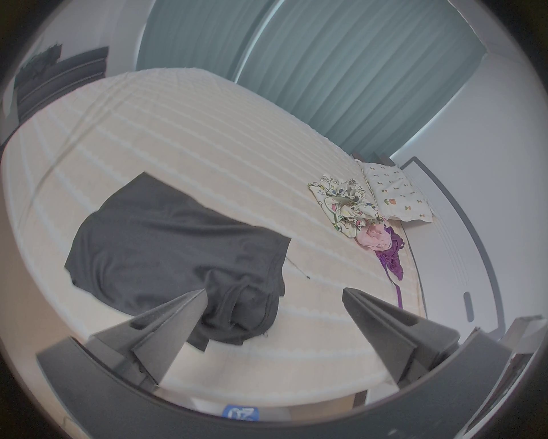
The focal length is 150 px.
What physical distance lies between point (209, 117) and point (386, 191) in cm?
109.0

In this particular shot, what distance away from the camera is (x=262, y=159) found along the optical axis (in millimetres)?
434

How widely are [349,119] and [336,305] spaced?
5.290 feet

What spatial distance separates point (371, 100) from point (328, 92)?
1.362 feet

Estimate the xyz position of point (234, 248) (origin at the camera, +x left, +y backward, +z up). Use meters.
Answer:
(0.063, -0.234, -0.046)

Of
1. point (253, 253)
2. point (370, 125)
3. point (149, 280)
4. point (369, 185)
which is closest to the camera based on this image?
point (149, 280)

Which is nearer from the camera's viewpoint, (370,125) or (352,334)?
(352,334)

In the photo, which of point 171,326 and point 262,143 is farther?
point 262,143

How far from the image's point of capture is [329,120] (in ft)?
4.12

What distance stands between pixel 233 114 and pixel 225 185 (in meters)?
0.42

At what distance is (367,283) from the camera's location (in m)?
0.38

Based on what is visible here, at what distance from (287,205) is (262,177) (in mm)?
102

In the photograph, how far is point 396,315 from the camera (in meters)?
0.05

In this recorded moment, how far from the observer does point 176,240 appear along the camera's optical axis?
19.1 centimetres

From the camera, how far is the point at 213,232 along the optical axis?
22.8cm

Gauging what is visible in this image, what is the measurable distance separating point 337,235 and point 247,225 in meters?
0.29

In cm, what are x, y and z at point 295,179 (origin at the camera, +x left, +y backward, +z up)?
(-7.2, -46.6, 13.0)

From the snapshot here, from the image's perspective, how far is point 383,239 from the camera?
0.48m

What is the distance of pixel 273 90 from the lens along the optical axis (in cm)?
114.9

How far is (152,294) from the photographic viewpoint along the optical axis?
0.14 meters

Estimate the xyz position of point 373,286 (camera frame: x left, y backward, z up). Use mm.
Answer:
(-314, -389, -210)

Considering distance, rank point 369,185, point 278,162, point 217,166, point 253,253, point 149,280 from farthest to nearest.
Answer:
point 369,185 > point 278,162 > point 217,166 > point 253,253 > point 149,280

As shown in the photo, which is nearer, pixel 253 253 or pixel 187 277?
pixel 187 277
